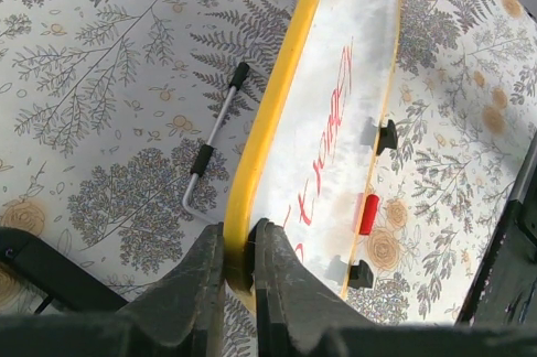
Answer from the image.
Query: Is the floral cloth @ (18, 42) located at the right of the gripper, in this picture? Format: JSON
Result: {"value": false}
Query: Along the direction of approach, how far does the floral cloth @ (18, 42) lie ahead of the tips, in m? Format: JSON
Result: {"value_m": 0.218}
